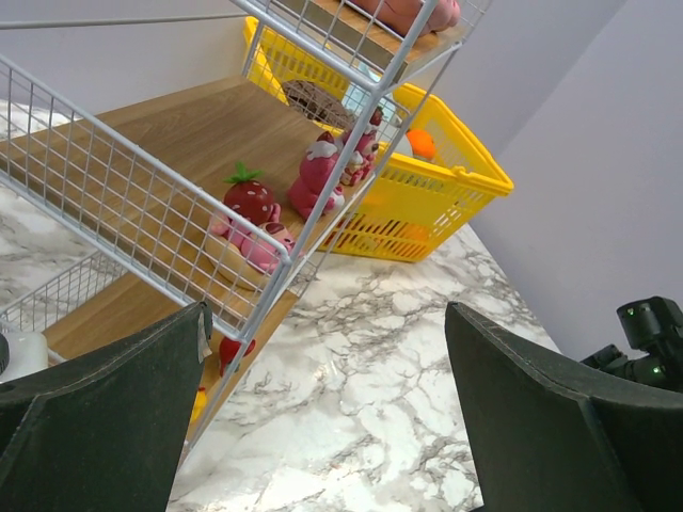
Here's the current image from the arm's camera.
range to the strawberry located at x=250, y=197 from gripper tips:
5.0 inches
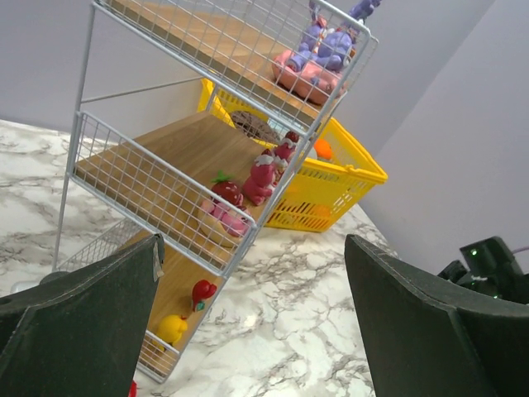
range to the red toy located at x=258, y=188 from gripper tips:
10.4 inches
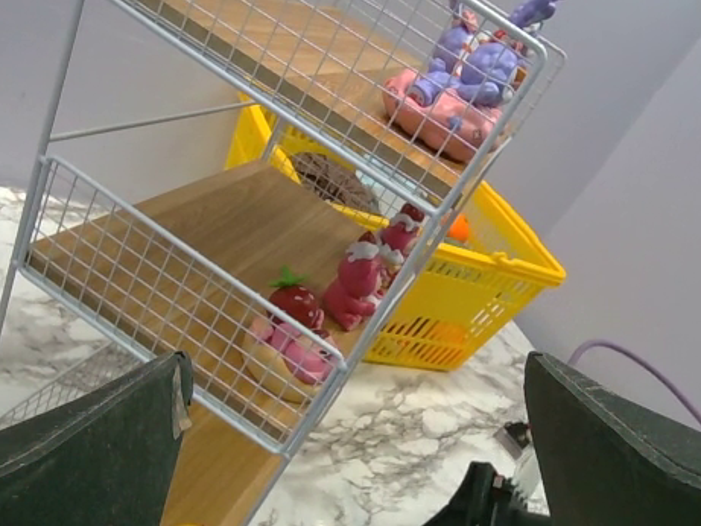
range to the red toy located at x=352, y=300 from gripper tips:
11.3 inches
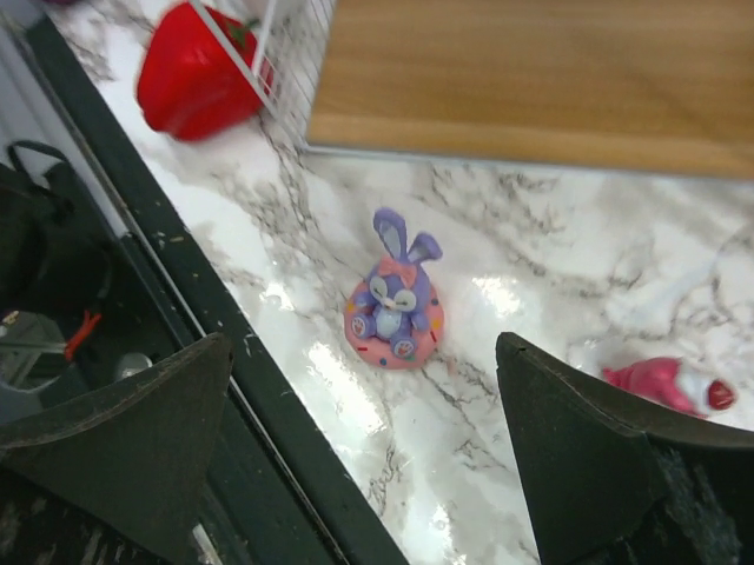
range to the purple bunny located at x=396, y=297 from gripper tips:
4.3 inches
